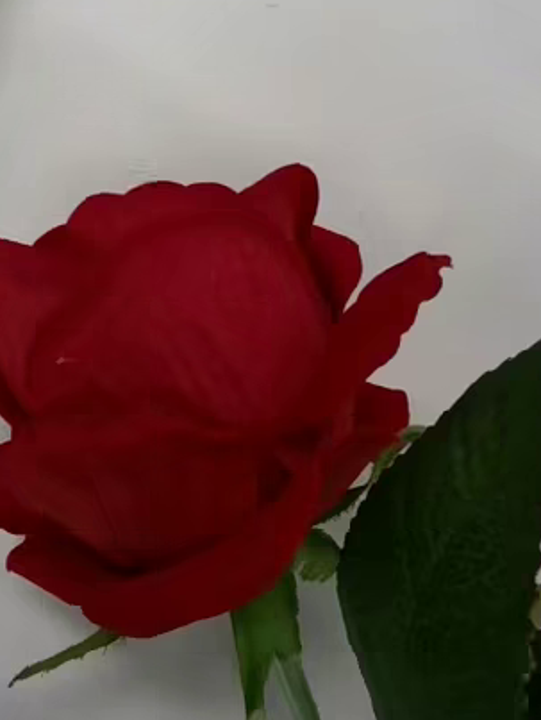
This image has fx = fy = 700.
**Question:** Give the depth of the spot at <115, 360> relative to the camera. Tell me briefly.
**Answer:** About 4 inches from the camera.

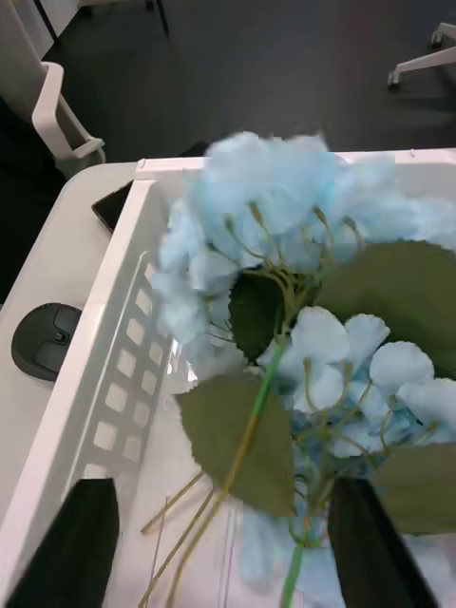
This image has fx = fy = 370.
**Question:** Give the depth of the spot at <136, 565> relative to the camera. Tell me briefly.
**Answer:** About 10 inches from the camera.

